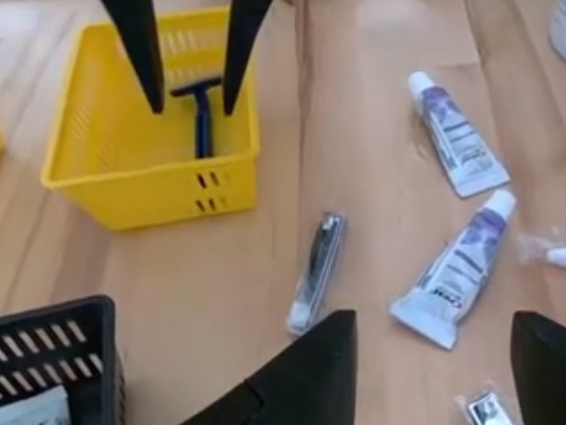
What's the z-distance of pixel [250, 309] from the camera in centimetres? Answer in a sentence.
The estimated depth of pixel [250, 309] from the camera is 31.8 centimeters.
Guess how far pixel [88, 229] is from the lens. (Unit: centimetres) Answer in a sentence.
The depth of pixel [88, 229] is 37.4 centimeters.
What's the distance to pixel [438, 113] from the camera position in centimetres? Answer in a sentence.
The distance from the camera to pixel [438, 113] is 37.2 centimeters.
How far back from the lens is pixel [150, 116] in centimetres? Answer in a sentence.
The camera sees pixel [150, 116] at a depth of 43.4 centimeters.
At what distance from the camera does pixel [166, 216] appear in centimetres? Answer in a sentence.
In camera coordinates, pixel [166, 216] has a depth of 35.9 centimeters.
